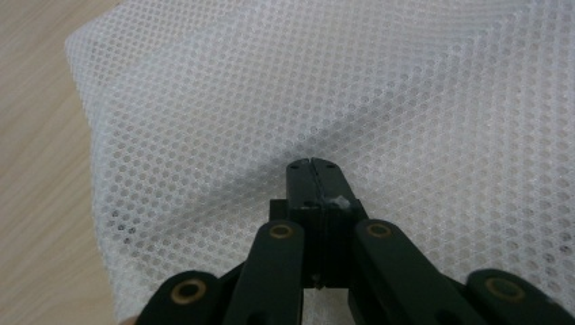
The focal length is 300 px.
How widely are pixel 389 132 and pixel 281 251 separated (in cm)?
9.6

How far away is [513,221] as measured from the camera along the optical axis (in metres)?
0.119

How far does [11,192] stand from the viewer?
0.659 ft

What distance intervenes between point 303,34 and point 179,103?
79 mm

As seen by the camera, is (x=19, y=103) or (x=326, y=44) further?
(x=19, y=103)

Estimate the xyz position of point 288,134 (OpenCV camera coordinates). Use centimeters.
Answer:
(0.0, -1.4, 14.7)

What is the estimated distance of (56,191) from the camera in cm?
19.3

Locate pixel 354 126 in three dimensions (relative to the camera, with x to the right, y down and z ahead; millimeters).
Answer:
(32, -18, 143)

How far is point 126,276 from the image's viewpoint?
14.1 centimetres

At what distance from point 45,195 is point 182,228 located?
0.387 feet

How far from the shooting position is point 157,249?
0.467ft

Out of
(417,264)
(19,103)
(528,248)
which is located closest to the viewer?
(417,264)

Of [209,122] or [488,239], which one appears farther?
[209,122]

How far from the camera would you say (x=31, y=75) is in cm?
22.4

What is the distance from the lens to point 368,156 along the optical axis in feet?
0.427

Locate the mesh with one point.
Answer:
[407,102]

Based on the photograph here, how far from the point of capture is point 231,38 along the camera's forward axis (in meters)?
0.170
